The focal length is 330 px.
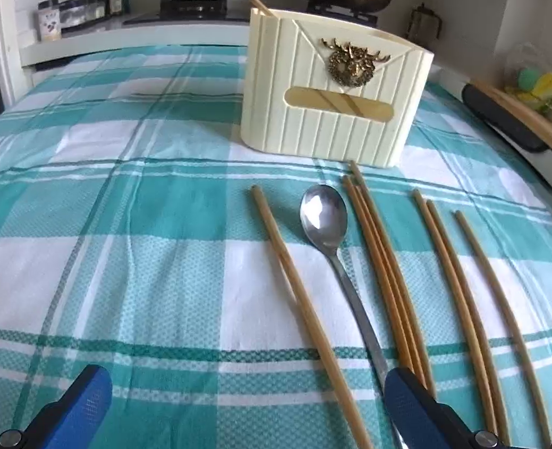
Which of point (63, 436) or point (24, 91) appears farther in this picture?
point (24, 91)

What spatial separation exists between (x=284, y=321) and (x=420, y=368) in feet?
0.257

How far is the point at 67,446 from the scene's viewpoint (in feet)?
0.198

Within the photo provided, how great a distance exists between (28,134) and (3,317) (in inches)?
10.32

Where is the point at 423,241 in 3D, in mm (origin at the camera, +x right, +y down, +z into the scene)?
(112, 10, 233)

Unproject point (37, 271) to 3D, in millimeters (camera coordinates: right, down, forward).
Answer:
(-145, 24, 160)

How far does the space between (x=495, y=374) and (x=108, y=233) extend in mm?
257

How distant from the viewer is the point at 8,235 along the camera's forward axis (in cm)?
17.8

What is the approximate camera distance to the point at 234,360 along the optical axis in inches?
5.60

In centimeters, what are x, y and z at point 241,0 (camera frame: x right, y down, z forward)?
(-10.1, -84.5, 101.5)

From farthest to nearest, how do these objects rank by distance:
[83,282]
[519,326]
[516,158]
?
[516,158] > [519,326] > [83,282]

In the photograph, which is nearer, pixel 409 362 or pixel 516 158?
pixel 409 362

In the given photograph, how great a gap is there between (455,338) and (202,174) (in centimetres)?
21.5

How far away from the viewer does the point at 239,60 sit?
0.547 meters

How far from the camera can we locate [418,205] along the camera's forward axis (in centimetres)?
26.7

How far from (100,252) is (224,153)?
14.3cm

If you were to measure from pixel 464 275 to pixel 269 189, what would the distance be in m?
0.158

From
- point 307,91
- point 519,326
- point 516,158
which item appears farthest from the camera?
point 516,158

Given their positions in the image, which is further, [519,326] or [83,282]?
[519,326]

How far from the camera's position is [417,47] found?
10.56 inches

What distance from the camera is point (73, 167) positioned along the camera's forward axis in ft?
0.807

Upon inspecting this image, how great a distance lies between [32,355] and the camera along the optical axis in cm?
12.2

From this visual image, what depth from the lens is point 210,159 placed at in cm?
27.1
